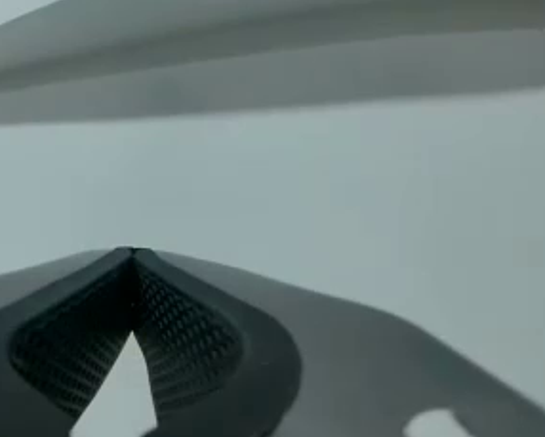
Q: What is the depth value of the spot at pixel (328, 262)? [centimetres]
A: 41.6
Q: what depth is the spot at pixel (363, 239) at
[centimetres]
A: 41.3
Q: Say the depth of the spot at pixel (140, 163). [centimetres]
A: 43.8
Q: How far is it from the spot at pixel (364, 111) over to the spot at pixel (387, 44)? [centimetres]
A: 11.7
Q: Tell me the distance from the viewpoint to the spot at pixel (387, 44). [centimetres]
A: 41.2
Q: Please compute the straight-line distance between the spot at pixel (140, 163) and the spot at pixel (328, 262). [centimetres]
A: 31.8
Q: Estimate how far from the lens the spot at pixel (241, 107) is. [centimetres]
A: 42.8
